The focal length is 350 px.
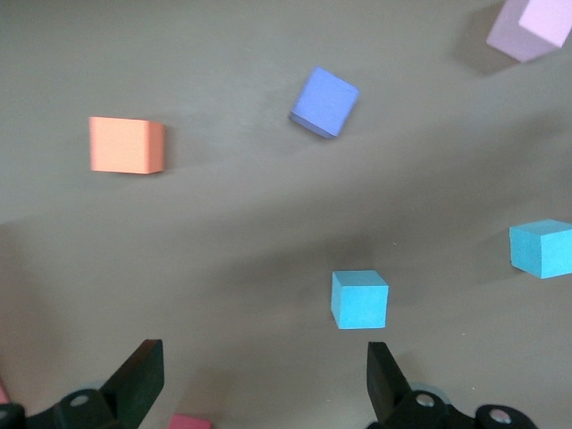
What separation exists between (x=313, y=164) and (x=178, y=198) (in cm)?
18.5

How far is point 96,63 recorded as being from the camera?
0.423 metres

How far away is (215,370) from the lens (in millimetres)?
510

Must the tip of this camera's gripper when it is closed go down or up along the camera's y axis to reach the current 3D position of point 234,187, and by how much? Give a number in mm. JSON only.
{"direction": "up", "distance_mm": 104}

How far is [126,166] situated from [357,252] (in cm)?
31.6

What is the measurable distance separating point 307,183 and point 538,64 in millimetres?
346

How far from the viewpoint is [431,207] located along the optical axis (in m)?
0.484

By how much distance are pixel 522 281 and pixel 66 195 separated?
65.6 centimetres

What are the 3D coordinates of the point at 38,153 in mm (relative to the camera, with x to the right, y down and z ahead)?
(-319, -83, 437)

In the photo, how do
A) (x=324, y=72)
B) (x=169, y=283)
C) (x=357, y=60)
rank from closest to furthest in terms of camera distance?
(x=324, y=72) → (x=357, y=60) → (x=169, y=283)

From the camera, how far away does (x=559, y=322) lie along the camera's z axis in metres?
0.531

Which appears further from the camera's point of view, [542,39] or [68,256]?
[68,256]

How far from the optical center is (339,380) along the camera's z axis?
1.724 feet

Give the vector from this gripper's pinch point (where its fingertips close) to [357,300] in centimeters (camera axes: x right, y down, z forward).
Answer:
(9.9, 4.3, 27.7)

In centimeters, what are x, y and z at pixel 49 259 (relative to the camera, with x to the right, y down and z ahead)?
(-32.3, 5.6, 46.3)

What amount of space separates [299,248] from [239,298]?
4.34 inches

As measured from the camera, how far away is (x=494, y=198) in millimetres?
487

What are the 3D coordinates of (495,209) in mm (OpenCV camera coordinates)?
(295, -13, 490)

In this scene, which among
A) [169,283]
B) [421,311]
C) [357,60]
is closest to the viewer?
[357,60]

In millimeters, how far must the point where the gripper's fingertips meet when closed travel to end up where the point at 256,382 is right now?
400

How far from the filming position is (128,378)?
0.118 m

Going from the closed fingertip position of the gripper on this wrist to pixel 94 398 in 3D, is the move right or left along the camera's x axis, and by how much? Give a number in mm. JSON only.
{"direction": "left", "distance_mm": 50}

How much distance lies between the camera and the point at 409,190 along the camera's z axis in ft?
1.566

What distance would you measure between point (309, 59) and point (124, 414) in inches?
16.79

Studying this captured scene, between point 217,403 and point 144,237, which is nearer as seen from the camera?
point 144,237

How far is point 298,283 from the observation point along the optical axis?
0.492m
